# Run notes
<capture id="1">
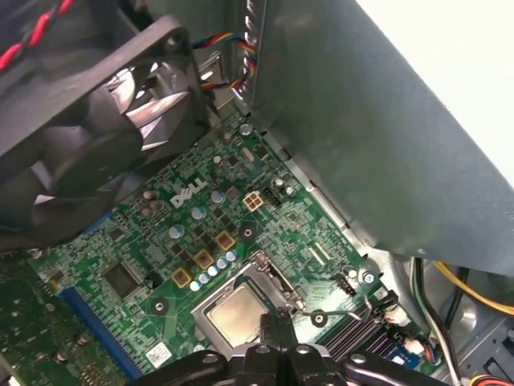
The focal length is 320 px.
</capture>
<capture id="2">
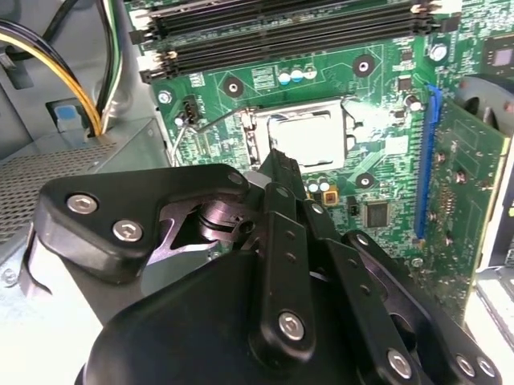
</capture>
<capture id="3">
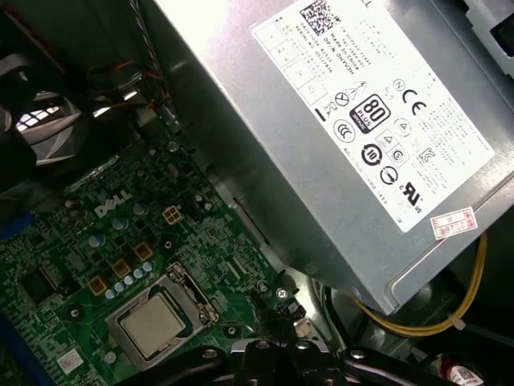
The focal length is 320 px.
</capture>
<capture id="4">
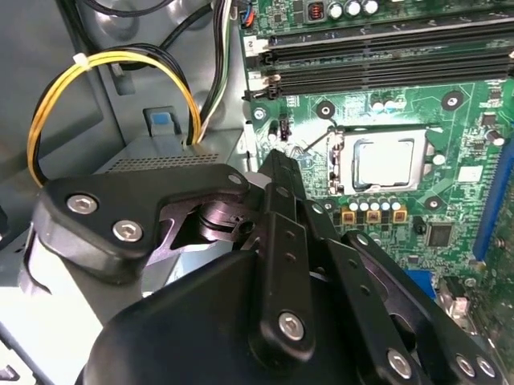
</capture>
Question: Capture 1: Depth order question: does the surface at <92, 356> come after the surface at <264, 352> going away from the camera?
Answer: Yes

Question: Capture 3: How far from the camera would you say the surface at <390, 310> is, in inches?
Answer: 3.7 in

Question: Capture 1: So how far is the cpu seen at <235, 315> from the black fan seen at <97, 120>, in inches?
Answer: 5.9 in

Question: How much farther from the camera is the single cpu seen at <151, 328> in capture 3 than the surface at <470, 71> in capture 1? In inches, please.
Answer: 5.2 in

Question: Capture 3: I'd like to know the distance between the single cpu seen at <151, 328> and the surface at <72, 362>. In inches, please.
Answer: 2.2 in

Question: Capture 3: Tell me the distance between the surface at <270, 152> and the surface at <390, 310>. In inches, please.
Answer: 2.3 in

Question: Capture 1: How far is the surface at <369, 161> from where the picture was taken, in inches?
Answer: 5.3 in

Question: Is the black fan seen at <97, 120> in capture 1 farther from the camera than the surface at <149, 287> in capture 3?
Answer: No

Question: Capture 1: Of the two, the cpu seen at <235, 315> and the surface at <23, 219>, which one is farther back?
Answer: The cpu seen at <235, 315>

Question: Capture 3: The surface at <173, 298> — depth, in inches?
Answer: 8.6 in

